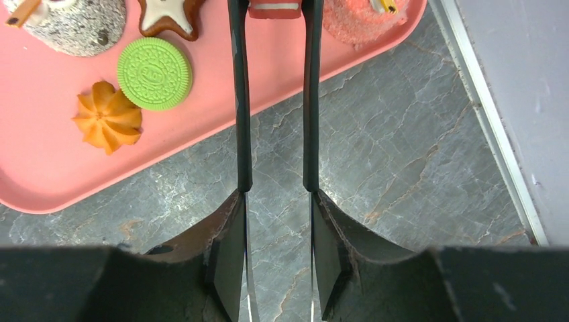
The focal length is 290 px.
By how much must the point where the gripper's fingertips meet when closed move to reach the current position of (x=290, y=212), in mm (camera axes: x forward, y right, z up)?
(66, 7, -21)

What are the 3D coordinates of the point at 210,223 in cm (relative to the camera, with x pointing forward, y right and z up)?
(9.6, -2.4, -2.1)

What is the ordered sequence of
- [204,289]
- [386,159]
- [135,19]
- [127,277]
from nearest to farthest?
[127,277] < [204,289] < [135,19] < [386,159]

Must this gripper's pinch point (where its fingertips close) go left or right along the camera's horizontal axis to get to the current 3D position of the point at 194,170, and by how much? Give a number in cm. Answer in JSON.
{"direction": "left", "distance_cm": 6.1}

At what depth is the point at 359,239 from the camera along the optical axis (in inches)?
3.27

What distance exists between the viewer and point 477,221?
0.747 feet

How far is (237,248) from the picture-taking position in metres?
0.105

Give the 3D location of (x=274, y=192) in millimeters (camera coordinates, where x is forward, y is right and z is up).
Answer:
(212, -7, -22)

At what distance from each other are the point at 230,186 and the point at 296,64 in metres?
0.096

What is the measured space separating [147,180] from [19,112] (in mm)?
89

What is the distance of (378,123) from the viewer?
0.205 meters

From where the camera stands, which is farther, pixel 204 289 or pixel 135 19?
pixel 135 19

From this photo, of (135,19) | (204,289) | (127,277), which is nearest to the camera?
(127,277)

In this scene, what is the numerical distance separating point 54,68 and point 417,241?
28.2 cm

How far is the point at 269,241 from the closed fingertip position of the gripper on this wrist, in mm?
83

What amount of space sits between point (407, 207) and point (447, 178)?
3.7 cm

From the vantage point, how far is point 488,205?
0.739 ft

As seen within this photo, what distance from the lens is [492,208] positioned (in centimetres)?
22.6

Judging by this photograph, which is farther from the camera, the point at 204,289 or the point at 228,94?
the point at 228,94

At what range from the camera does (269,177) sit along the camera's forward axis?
0.685 ft

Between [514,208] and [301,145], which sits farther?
[514,208]

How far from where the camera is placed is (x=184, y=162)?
202mm

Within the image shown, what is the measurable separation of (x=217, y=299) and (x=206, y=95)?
5.68 inches

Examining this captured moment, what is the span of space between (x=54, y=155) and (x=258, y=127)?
13.8 cm

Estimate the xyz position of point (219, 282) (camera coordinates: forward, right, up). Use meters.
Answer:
(0.077, -0.017, -0.032)

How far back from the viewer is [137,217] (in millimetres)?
210

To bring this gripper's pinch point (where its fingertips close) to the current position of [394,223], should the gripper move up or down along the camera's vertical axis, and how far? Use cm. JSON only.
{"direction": "down", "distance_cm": 3.1}
